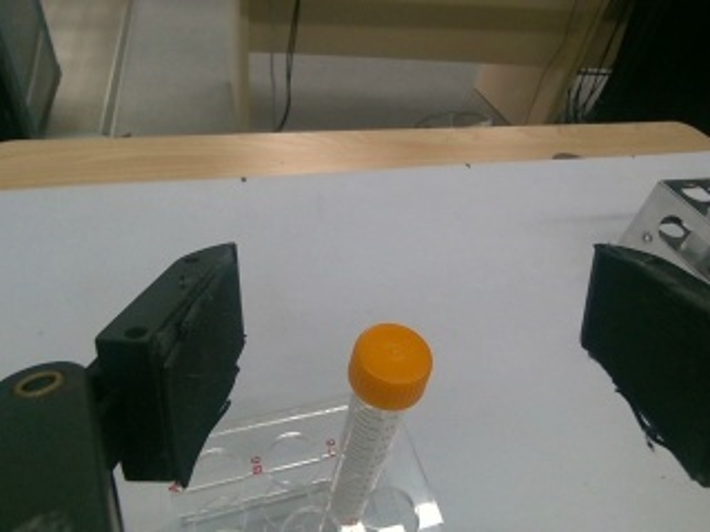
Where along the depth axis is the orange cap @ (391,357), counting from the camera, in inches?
4.8 inches

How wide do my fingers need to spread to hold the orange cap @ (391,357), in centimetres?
2.0 centimetres

